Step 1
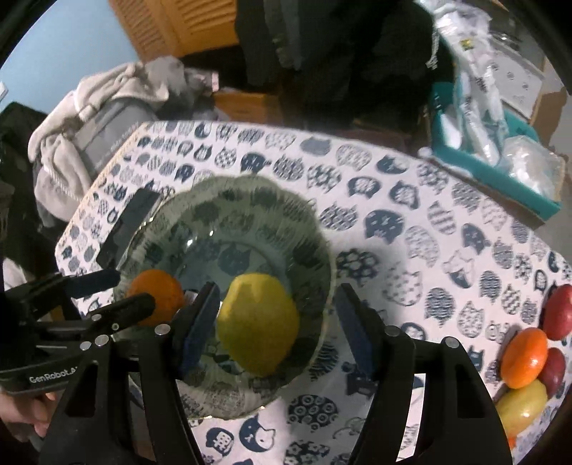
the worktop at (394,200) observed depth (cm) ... 20.0
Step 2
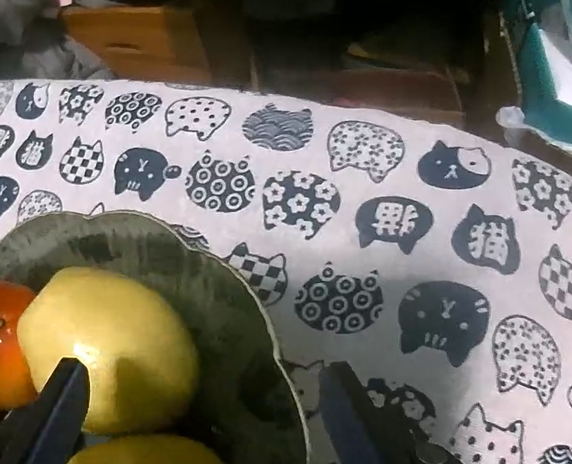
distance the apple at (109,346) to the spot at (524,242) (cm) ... 18.8
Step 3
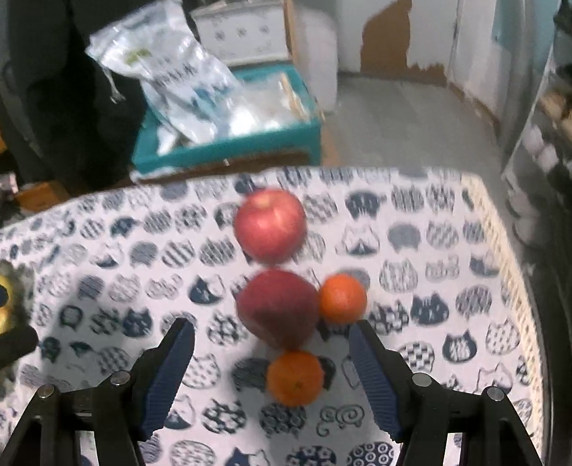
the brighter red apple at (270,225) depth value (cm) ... 24.3
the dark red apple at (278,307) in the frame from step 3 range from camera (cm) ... 20.3
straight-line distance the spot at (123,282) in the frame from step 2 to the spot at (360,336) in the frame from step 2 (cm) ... 10.1
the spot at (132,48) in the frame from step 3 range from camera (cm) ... 36.9
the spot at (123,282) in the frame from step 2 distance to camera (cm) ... 15.8
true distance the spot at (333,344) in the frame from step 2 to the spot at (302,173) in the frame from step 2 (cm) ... 9.3
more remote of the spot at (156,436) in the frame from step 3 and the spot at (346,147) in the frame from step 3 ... spot at (346,147) in the frame from step 3
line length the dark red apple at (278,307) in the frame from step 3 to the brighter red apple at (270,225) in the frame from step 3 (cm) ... 7.5
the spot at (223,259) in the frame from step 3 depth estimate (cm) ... 29.5
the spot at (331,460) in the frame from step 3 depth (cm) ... 16.8
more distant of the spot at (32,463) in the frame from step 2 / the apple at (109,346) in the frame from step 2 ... apple at (109,346) in the frame from step 2
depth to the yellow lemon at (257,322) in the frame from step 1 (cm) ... 14.5
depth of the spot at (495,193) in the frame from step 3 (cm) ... 80.3
